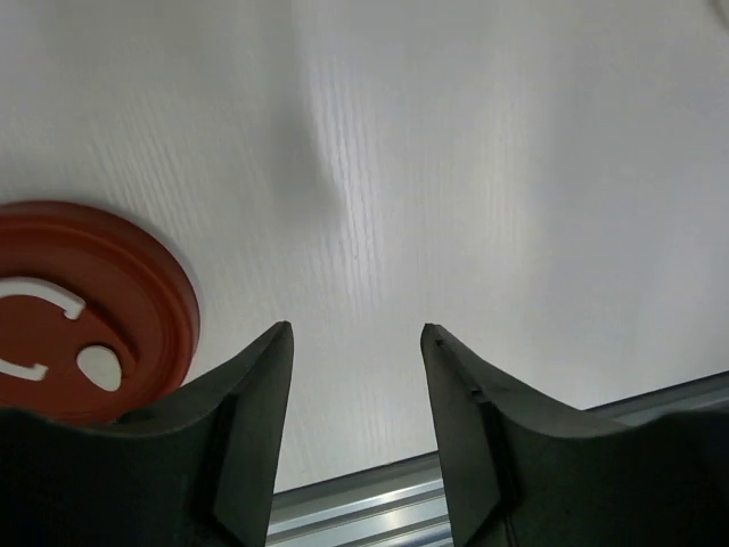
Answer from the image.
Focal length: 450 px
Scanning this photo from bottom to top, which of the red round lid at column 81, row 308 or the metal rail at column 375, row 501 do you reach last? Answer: the red round lid
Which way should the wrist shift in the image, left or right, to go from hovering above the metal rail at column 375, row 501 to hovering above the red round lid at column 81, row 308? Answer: left
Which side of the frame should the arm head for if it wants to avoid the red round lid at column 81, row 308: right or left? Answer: right
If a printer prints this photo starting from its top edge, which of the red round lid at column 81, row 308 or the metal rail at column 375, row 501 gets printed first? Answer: the red round lid
